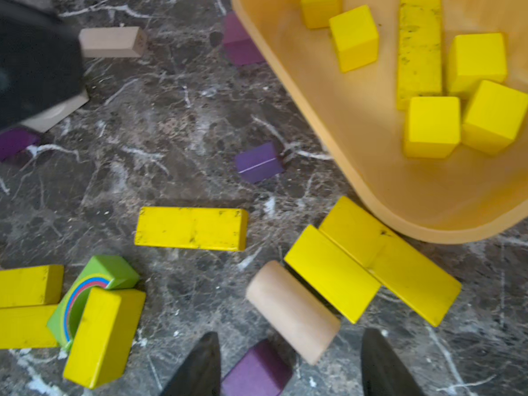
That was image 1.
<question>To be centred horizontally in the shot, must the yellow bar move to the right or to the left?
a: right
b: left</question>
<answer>a</answer>
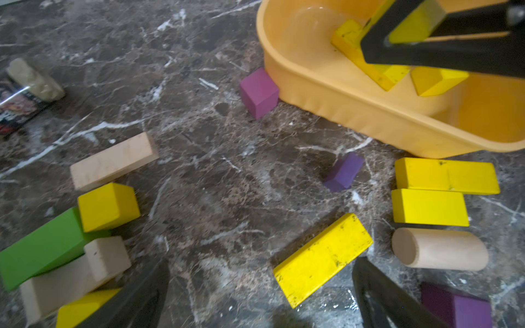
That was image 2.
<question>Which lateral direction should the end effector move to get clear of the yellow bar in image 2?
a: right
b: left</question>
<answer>b</answer>
